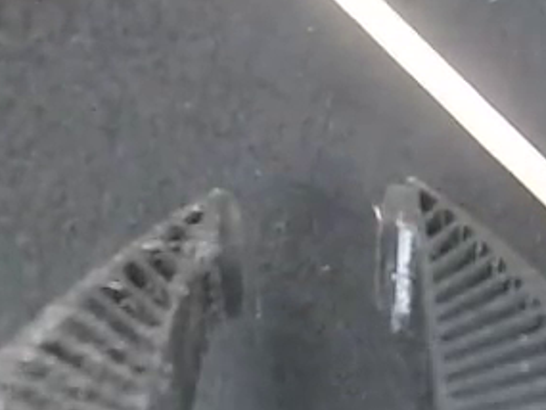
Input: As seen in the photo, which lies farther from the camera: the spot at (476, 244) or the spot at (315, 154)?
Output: the spot at (315, 154)
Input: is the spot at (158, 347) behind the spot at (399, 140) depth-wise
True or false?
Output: false
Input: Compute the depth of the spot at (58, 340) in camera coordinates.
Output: 11.0 cm
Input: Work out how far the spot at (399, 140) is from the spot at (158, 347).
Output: 6.4 cm
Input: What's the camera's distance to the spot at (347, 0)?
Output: 15.6 cm
